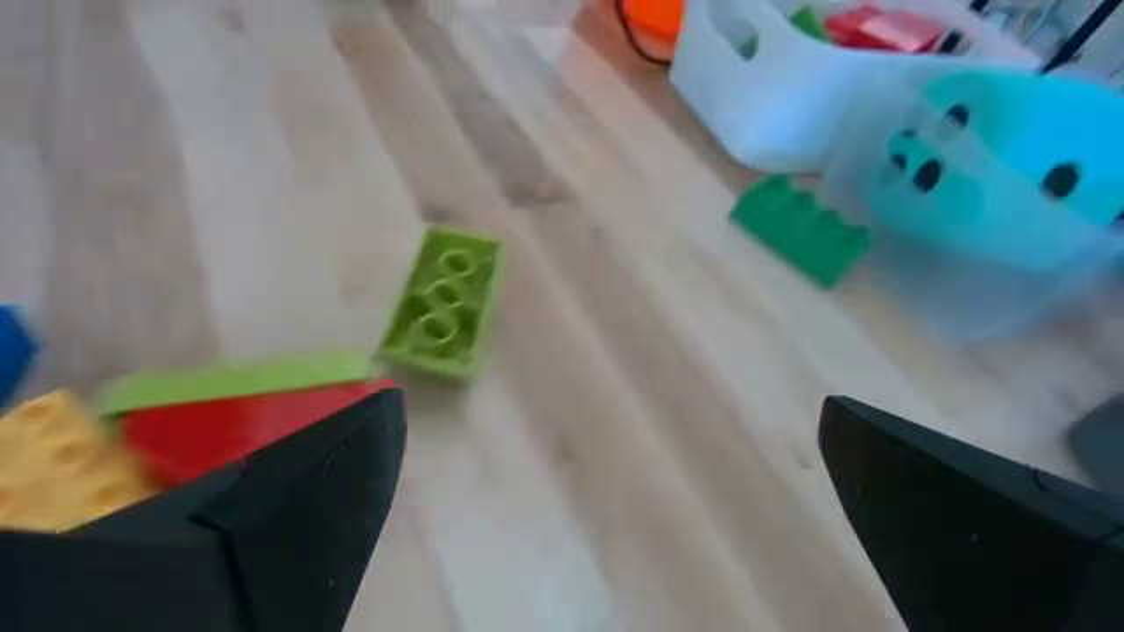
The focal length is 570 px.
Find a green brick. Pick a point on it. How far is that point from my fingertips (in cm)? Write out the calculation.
Where the fingertips would meet: pixel (618, 415), depth ≈ 10.9 cm
Green brick: pixel (446, 304), depth ≈ 20.8 cm
Ahead = object depth − fingertip depth = 20.8 − 10.9 = 9.9 cm
Right of the fingertips ≈ -5.3 cm
Down from the fingertips ≈ -2.3 cm
Distance = √(ahead² + right² + down²) = √(9.9² + (-5.3)² + (-2.3)²) = 11.5 cm
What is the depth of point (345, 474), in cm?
8.2
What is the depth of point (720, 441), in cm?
21.4
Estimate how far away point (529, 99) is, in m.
0.343
